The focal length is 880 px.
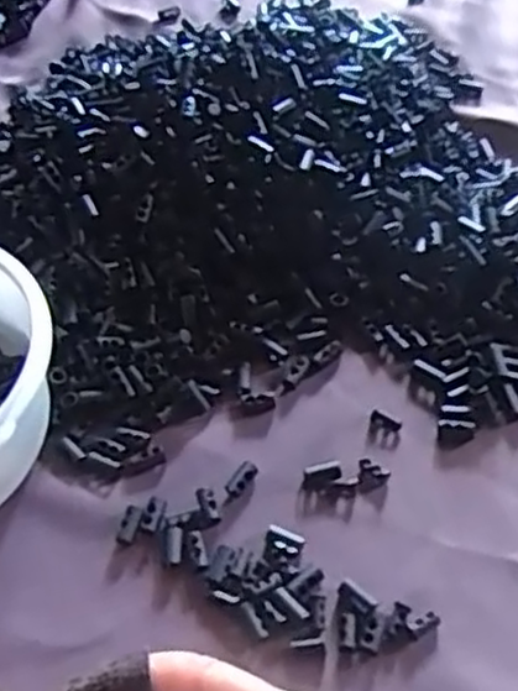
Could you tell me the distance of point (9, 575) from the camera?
427 millimetres

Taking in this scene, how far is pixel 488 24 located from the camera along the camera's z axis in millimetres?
694

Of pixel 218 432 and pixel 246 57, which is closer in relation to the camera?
pixel 218 432

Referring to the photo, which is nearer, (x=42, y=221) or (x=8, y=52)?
(x=42, y=221)

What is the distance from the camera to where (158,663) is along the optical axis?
1.036 feet

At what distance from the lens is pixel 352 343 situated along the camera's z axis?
50.2cm

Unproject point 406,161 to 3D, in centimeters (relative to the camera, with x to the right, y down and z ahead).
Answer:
(9.3, -11.6, 55.4)

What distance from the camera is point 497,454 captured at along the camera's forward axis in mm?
464

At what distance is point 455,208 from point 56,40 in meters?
0.348

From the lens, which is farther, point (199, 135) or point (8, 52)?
point (8, 52)

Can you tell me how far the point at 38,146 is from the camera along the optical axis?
531 millimetres

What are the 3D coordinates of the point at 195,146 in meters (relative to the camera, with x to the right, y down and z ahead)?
(-0.037, -0.118, 0.513)

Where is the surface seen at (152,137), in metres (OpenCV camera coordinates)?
(-0.063, -0.124, 0.517)

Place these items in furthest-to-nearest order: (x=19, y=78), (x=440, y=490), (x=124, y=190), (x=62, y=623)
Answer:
(x=19, y=78) → (x=124, y=190) → (x=440, y=490) → (x=62, y=623)

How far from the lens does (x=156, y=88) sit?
0.528 meters

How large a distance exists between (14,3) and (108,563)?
0.479 m

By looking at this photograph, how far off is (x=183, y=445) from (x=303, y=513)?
0.072 metres

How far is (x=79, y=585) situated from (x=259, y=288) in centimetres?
18.9

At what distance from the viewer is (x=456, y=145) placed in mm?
587

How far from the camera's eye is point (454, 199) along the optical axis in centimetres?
53.6

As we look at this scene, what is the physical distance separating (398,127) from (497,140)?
0.080 m

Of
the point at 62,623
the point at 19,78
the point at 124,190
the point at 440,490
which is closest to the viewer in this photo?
the point at 62,623
